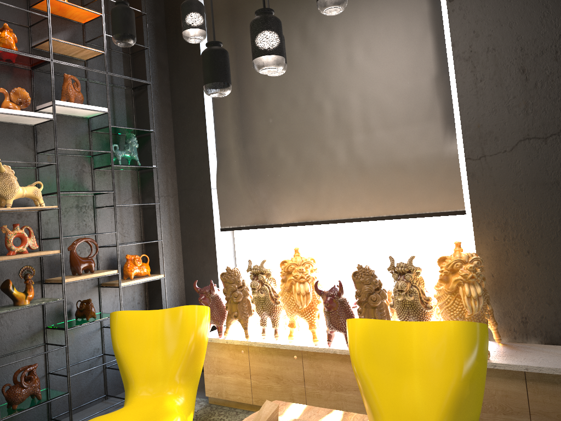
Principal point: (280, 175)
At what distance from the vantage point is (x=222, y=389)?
3648mm

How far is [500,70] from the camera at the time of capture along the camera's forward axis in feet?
9.81

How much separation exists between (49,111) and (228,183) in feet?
5.22

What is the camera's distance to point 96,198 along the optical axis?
166 inches

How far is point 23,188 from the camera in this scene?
137 inches

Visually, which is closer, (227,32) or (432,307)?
(432,307)

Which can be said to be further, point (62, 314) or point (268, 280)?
point (62, 314)

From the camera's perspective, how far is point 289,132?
4069mm

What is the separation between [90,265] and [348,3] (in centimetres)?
291

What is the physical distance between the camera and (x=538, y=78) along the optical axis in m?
2.88

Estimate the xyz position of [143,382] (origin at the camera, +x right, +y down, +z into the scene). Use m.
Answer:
(-0.84, 1.27, 2.97)

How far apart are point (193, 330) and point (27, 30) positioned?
8.87 ft

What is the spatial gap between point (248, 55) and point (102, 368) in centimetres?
295

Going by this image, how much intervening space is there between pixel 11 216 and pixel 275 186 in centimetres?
203

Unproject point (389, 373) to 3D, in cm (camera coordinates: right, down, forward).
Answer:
(50, 90, 221)

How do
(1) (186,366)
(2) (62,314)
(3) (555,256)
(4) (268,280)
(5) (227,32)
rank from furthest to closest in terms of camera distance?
(5) (227,32) → (2) (62,314) → (4) (268,280) → (1) (186,366) → (3) (555,256)

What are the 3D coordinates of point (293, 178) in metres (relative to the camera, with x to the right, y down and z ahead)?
(0.11, 0.03, 4.03)

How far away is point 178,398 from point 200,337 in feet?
1.20

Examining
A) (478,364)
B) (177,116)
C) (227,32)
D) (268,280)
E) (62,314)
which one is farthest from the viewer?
(177,116)

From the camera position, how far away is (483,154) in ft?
9.96

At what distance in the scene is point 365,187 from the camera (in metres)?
3.69

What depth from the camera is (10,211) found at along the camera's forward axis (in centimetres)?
349

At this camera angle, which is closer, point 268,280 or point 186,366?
point 186,366
